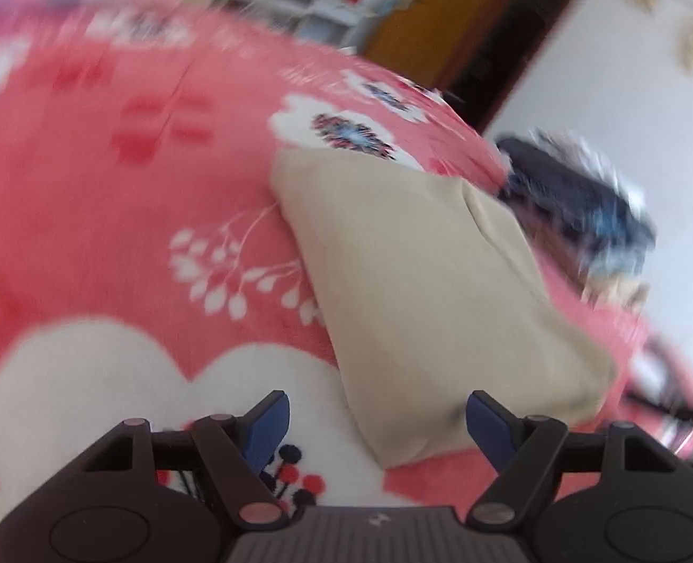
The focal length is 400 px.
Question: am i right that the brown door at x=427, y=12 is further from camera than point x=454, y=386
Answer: Yes.

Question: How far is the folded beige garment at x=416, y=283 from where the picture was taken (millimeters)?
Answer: Around 227mm.

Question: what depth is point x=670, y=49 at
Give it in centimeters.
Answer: Around 108cm.

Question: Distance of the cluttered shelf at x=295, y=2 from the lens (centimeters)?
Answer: Around 178cm.

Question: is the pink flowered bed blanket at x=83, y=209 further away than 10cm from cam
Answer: Yes.

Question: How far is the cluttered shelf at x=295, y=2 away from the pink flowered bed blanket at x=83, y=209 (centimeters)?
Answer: Around 216cm.

